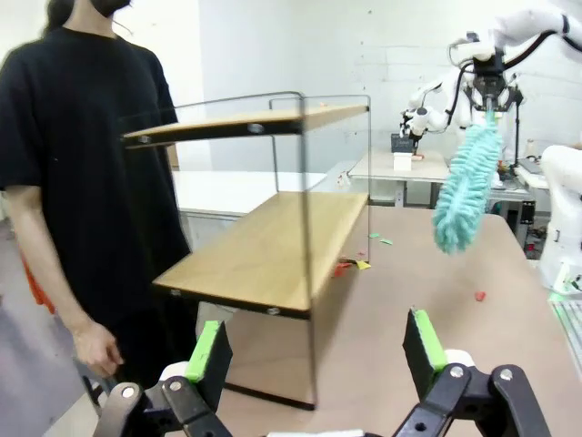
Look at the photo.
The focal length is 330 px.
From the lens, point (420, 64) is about 297 cm away.
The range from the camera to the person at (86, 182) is 53 cm.
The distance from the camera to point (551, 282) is 71 cm.
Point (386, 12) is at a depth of 287 cm.
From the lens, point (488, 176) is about 45 cm away.
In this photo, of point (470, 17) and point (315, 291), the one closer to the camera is point (315, 291).
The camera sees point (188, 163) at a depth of 204 cm.
